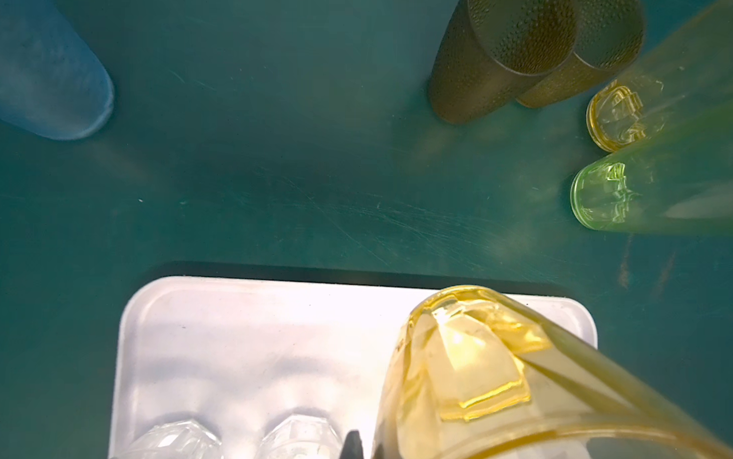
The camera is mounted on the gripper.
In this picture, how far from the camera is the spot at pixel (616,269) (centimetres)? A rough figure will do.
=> about 32 centimetres
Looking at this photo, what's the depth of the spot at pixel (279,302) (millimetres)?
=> about 257 millimetres
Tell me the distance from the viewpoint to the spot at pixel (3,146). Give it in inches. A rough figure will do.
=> about 9 inches
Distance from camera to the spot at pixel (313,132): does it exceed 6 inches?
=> yes
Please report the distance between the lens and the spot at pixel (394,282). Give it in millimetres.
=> about 277 millimetres
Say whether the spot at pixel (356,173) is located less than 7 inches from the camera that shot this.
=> no
